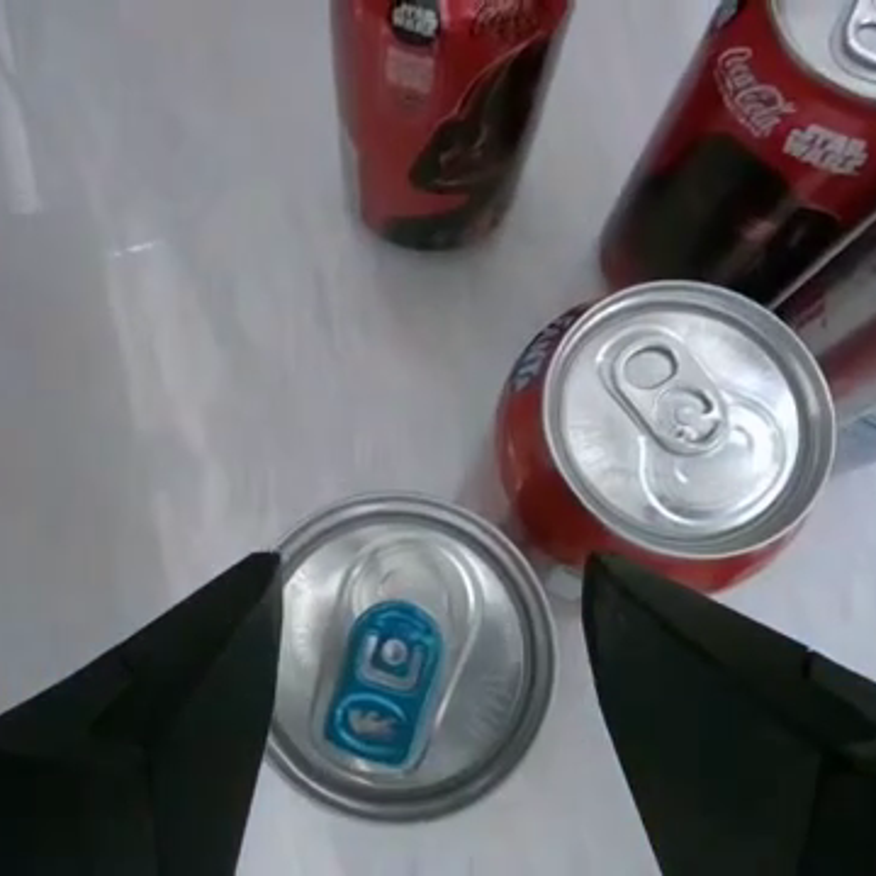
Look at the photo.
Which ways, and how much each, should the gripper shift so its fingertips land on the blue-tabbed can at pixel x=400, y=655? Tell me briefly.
Move the gripper 0.3 centimetres to the left, 1.8 centimetres down and 0.9 centimetres forward.
